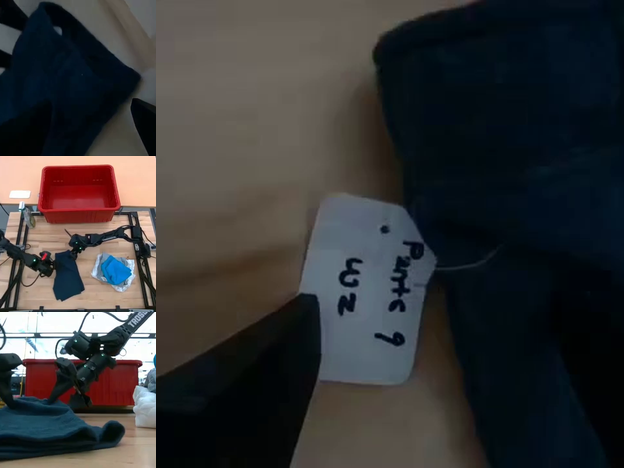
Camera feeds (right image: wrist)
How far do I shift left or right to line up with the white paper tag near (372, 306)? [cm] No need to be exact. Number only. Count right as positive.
-2
